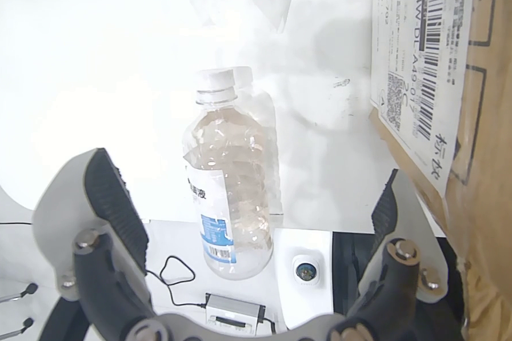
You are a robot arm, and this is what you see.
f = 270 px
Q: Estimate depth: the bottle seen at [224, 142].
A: 21.8 cm
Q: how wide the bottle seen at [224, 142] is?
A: 6.7 cm
